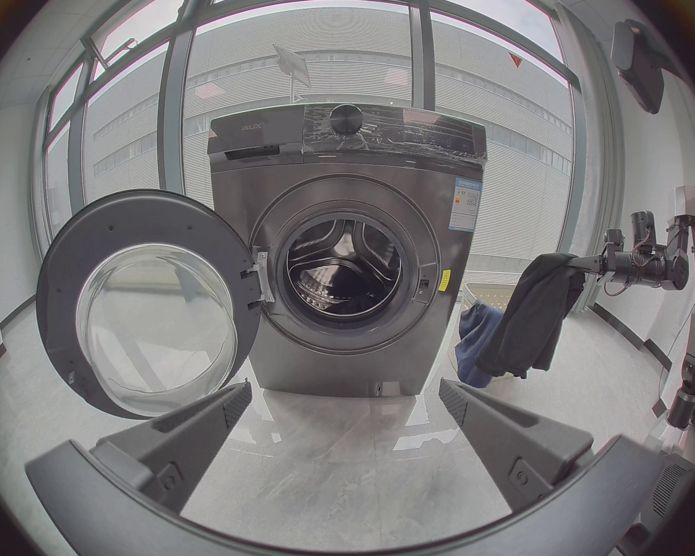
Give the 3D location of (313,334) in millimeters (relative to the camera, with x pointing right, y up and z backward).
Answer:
(-92, -152, -522)

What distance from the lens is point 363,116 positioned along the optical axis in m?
0.308

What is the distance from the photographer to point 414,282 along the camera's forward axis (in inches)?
18.01

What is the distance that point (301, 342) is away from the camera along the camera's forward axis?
1.748 ft

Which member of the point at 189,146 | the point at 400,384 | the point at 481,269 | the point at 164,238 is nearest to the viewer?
the point at 164,238

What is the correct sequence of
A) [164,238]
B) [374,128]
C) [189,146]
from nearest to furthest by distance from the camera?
[164,238]
[374,128]
[189,146]

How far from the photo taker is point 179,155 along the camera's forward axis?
88.7cm

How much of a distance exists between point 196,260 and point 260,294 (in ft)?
0.562

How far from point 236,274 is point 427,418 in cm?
72.5

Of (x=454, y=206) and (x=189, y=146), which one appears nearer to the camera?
(x=454, y=206)

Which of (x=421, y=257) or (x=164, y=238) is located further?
(x=421, y=257)

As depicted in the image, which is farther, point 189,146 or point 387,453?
point 189,146

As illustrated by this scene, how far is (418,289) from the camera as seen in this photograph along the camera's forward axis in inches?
18.29

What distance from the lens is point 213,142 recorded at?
0.312 meters

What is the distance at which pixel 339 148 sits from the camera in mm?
331

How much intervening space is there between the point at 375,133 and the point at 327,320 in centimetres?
46.9

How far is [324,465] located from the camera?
426 mm

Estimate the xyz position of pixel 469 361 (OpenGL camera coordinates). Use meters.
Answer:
(0.407, -0.275, -0.574)

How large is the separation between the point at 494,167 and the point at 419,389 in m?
1.378

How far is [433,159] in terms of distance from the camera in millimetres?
335

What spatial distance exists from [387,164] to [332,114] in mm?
137

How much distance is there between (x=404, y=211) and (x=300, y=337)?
410 millimetres

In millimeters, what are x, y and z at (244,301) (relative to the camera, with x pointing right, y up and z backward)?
(-221, -49, -395)
